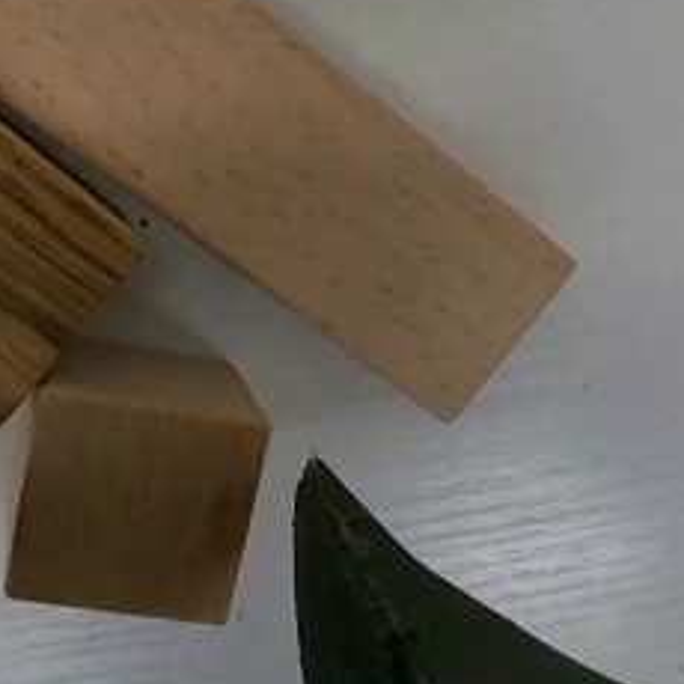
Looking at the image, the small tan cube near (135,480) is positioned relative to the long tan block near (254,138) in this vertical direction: down.
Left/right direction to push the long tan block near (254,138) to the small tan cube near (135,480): left.
